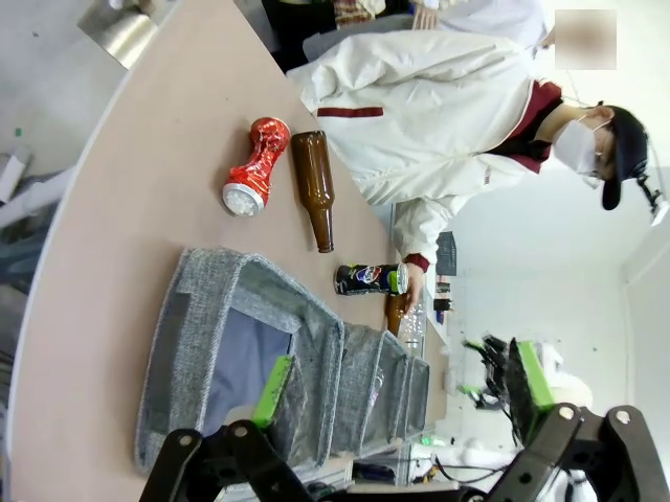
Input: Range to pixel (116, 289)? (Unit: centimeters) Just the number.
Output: 29.1
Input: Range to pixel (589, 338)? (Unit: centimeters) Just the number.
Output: 290.0
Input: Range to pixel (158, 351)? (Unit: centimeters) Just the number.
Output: 30.9
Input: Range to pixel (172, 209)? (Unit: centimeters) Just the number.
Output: 35.6
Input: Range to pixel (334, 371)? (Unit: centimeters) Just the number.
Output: 53.3
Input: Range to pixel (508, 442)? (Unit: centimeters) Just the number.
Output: 279.9
